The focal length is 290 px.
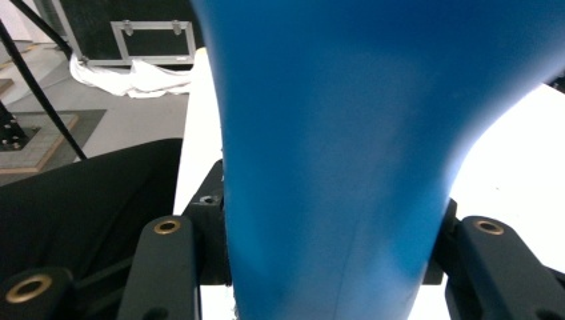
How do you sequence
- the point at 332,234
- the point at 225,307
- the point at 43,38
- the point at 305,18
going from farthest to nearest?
the point at 43,38 > the point at 225,307 > the point at 332,234 > the point at 305,18

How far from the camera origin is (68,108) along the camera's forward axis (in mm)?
1543

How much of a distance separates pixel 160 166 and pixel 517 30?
0.400m

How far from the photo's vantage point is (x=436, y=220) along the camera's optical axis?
67 millimetres

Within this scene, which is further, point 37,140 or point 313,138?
point 37,140

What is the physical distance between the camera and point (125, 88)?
5.405 ft

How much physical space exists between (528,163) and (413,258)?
0.321m

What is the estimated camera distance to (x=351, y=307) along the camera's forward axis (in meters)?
0.072

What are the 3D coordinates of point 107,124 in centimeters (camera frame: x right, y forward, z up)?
(-87.6, 144.3, 17.5)

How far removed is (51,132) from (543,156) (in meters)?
1.720

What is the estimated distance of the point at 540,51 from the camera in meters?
0.041

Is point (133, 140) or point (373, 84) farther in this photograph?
point (133, 140)

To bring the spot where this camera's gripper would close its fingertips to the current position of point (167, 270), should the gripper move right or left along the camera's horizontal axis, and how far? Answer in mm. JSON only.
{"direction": "left", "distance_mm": 32}

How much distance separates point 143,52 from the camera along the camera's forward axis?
168.1 centimetres

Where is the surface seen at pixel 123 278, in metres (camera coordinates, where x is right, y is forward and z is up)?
(-0.036, 0.066, -0.027)

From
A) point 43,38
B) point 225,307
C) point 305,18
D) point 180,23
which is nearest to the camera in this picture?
point 305,18

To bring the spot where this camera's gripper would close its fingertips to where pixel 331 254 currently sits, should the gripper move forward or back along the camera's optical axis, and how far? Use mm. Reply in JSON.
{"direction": "back", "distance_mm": 50}

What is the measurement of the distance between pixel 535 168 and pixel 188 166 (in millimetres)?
348

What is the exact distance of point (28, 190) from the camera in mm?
328

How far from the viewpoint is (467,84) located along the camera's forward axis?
0.141 feet

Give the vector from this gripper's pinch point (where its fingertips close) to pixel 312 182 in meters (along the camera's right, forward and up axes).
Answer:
(-0.003, -0.059, 0.002)

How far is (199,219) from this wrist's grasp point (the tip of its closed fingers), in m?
0.047

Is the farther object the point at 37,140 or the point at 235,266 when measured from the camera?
the point at 37,140

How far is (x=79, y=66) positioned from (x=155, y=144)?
1713mm

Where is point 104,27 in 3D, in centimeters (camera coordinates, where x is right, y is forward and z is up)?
(-97.7, 158.1, 72.8)

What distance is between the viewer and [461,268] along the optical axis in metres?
0.071

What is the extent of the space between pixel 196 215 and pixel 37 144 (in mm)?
1602
